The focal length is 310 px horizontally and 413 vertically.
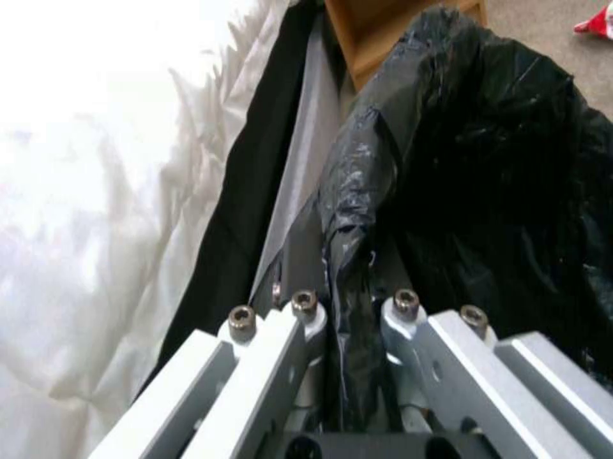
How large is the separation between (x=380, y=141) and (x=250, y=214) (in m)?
0.426

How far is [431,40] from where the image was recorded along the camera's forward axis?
139 millimetres

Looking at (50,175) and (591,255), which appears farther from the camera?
(50,175)

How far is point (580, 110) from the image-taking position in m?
0.160

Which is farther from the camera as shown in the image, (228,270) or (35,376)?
(228,270)

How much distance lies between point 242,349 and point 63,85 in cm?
26.7

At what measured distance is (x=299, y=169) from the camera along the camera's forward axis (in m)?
0.640

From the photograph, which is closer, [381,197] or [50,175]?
[381,197]

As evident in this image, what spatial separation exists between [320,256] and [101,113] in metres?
0.259

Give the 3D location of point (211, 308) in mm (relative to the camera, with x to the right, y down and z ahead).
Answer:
(-123, 79, 410)

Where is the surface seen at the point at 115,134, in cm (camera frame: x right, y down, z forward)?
(-17.0, -6.4, 27.9)

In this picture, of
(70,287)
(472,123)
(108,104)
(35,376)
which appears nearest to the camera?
(472,123)

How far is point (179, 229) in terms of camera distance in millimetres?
332

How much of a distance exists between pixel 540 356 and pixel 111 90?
13.25 inches

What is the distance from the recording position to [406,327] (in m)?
0.087

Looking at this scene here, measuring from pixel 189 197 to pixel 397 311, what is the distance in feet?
1.012

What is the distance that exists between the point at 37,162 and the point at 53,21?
110mm

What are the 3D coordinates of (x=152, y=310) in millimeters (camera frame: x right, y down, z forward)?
(-145, 59, 296)

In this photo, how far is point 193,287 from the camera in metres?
0.388

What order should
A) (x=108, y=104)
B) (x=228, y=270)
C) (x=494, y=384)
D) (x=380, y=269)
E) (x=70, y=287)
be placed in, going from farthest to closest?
(x=228, y=270) > (x=108, y=104) > (x=70, y=287) > (x=380, y=269) > (x=494, y=384)

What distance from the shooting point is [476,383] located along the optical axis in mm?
65

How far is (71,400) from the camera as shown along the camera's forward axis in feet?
0.720

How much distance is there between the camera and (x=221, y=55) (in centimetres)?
45.1
